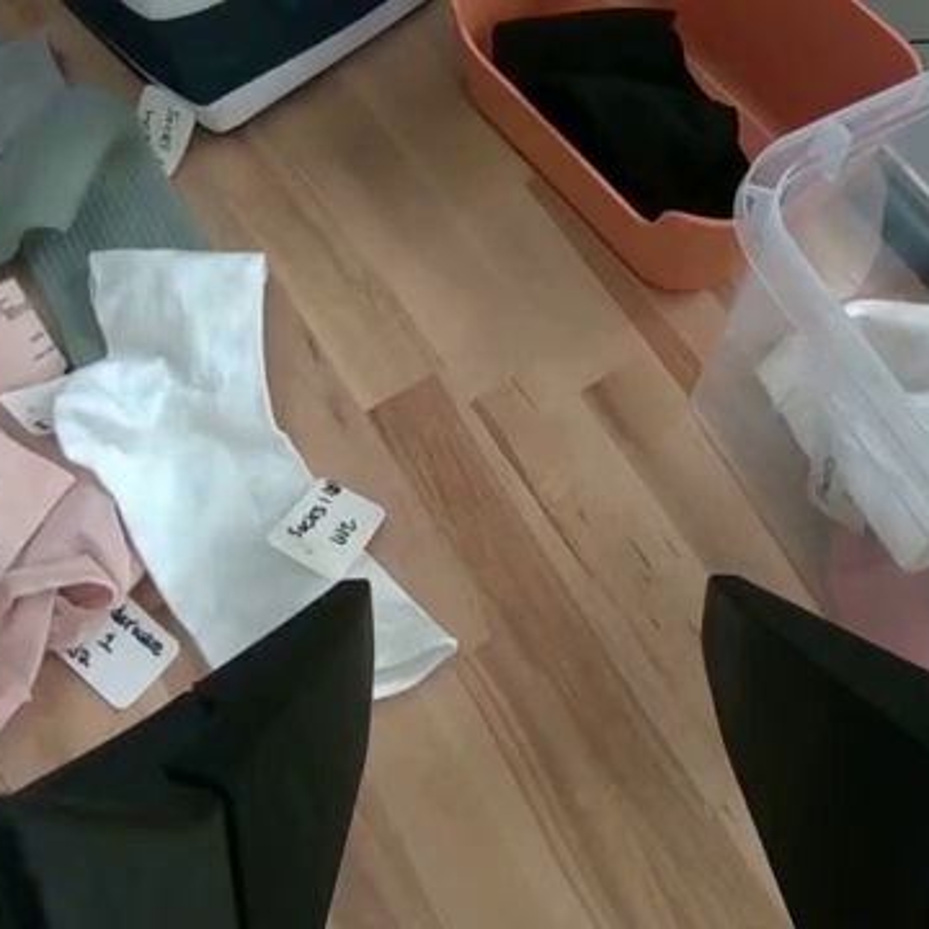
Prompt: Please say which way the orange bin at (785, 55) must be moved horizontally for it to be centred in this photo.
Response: Left.

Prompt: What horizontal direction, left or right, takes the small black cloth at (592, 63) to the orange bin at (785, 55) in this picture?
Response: Right.

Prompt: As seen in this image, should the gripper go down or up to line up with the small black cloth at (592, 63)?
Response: Up.

